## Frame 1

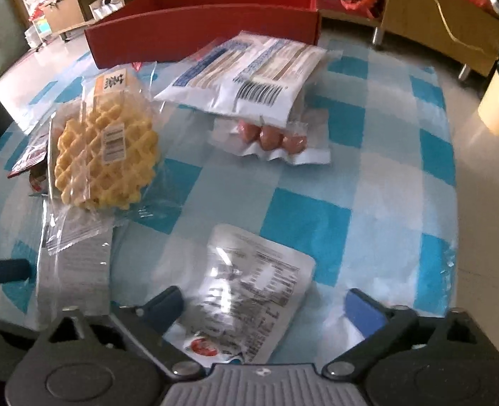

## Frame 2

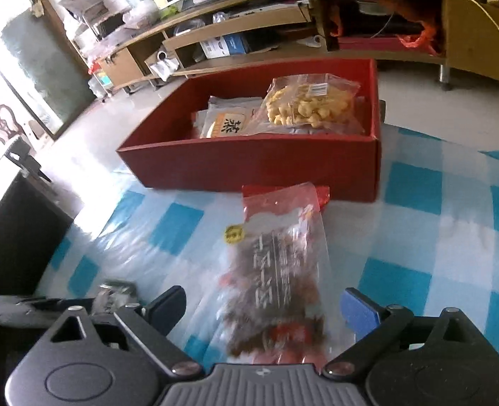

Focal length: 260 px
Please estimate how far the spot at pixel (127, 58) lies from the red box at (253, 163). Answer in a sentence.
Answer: The distance from the spot at pixel (127, 58) to the red box at (253, 163) is 152 cm.
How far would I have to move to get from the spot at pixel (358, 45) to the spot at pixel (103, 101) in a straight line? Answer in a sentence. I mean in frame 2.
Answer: The spot at pixel (358, 45) and the spot at pixel (103, 101) sit about 216 cm from each other.
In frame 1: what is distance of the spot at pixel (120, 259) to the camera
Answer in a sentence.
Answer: The spot at pixel (120, 259) lies at roughly 16 cm from the camera.
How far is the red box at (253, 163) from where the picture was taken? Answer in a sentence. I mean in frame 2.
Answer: The red box at (253, 163) appears at a camera distance of 23 cm.
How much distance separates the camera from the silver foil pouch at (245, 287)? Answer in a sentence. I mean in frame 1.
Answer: In camera coordinates, the silver foil pouch at (245, 287) has a depth of 15 cm.
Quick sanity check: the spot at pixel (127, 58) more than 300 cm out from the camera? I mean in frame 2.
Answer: no
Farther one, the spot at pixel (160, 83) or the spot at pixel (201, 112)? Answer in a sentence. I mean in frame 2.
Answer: Comparing the spot at pixel (201, 112) and the spot at pixel (160, 83), the more distant object is the spot at pixel (160, 83).
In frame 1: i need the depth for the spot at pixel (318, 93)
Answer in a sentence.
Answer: The estimated depth of the spot at pixel (318, 93) from the camera is 23 cm.
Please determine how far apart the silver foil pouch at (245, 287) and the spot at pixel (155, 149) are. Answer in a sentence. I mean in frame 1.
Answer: The Euclidean distance from the silver foil pouch at (245, 287) to the spot at pixel (155, 149) measures 11 cm.
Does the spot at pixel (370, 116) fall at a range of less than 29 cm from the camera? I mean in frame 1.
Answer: yes
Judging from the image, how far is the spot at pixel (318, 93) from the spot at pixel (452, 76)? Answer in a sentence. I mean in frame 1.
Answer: Measured point to point, the spot at pixel (318, 93) and the spot at pixel (452, 76) are 100 cm apart.
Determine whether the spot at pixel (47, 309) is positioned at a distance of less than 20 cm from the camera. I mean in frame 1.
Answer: yes
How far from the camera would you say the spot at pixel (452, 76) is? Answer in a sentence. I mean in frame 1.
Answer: The camera sees the spot at pixel (452, 76) at a depth of 74 cm.
